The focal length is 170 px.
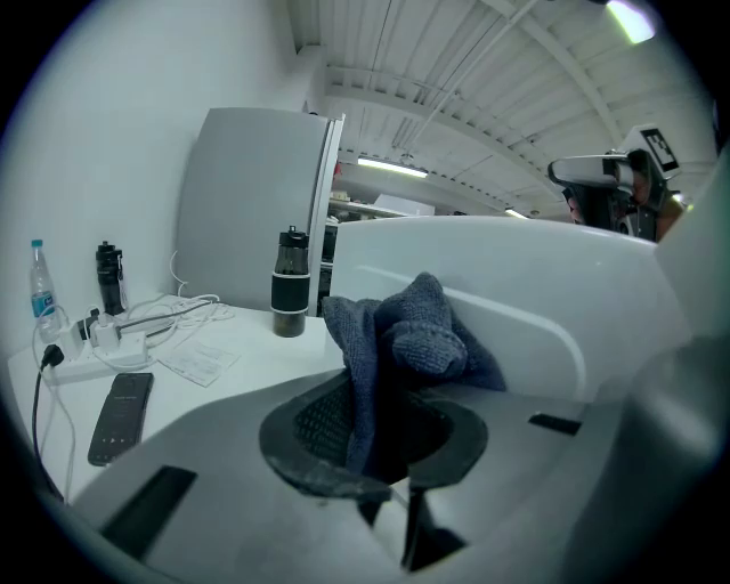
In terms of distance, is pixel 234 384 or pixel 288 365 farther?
pixel 288 365

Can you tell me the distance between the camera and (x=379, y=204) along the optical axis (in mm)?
3588

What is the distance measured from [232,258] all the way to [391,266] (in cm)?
62.1

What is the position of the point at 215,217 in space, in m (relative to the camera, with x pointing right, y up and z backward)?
(-0.517, 0.238, -0.460)

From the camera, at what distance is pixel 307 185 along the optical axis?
1.754 ft

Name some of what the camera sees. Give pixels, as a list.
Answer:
- cloth (422, 337)
- white microwave wall (536, 268)

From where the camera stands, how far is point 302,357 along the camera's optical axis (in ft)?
1.10

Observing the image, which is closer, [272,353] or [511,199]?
[272,353]

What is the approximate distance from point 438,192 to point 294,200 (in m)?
3.91

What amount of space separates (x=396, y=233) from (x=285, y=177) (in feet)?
1.92

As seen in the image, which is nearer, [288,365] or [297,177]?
[288,365]

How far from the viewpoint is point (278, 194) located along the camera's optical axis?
0.51 metres

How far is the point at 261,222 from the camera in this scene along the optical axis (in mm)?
518

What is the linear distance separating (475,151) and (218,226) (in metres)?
3.28

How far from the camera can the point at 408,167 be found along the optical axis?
2.39m

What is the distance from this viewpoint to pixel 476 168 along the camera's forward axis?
2.43 meters

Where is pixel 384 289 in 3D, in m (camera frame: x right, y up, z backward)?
(0.016, -0.002, -0.133)

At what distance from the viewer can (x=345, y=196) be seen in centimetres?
285.2
